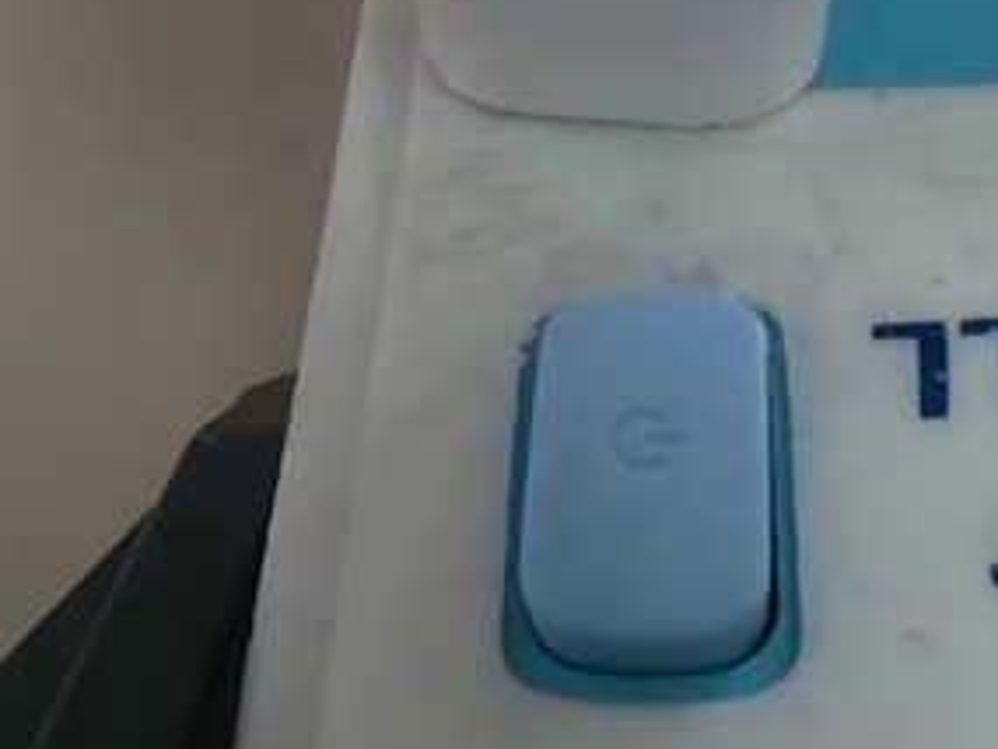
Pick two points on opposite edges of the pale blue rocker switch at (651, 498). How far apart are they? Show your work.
Actual size ≈ 2.0 cm
Endpoints: (651, 292), (651, 701)
Size in the image = 701 - 292 = 409 px
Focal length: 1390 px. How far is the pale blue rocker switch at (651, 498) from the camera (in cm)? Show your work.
Distance from the camera = focal length * actual size / size in the image = 1390 * 2.0 / 409 = 6.8 cm
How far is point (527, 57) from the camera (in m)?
0.08
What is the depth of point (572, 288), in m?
0.07
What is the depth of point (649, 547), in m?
0.06
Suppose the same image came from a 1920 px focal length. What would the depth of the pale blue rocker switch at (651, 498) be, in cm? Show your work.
Distance from the camera = focal length * actual size / size in the image = 1920 * 2.0 / 409 = 9.4 cm
